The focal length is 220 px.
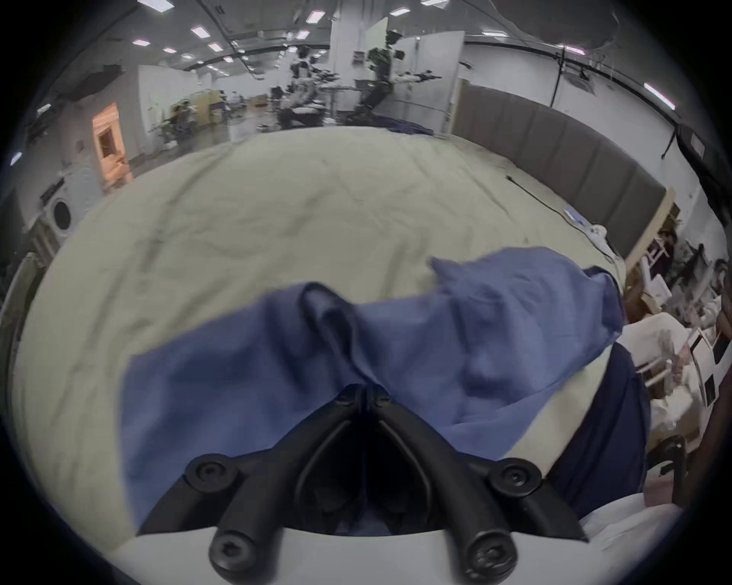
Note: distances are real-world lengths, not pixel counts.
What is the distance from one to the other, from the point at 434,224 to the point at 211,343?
0.865 feet

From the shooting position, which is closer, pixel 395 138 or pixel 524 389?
pixel 524 389

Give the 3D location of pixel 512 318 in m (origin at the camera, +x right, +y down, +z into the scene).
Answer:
(0.128, 0.022, 0.160)

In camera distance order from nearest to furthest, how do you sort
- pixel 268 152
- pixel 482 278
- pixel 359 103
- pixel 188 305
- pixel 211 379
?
pixel 211 379 → pixel 188 305 → pixel 482 278 → pixel 268 152 → pixel 359 103

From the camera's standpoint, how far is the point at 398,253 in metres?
0.208

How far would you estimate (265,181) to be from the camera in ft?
1.029

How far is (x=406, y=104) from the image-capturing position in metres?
2.539

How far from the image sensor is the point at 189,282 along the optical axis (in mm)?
165

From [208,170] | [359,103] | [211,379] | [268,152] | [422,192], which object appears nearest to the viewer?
[211,379]

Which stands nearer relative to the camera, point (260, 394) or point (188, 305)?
point (260, 394)

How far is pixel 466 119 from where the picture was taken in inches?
33.27

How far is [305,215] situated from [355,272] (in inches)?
4.43

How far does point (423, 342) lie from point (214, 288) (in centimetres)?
18.3

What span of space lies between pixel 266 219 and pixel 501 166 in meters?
0.740

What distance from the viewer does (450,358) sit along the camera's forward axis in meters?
0.155

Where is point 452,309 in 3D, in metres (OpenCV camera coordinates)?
(0.070, 0.013, 0.168)

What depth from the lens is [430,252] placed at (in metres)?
0.215

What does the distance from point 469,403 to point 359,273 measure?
14.0 centimetres

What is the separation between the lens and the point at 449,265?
0.639ft

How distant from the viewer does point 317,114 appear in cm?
289.2

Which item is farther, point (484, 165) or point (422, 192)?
point (484, 165)

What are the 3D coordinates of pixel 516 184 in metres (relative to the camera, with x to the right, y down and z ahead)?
(0.413, -0.299, 0.453)

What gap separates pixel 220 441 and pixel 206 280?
5.53 inches
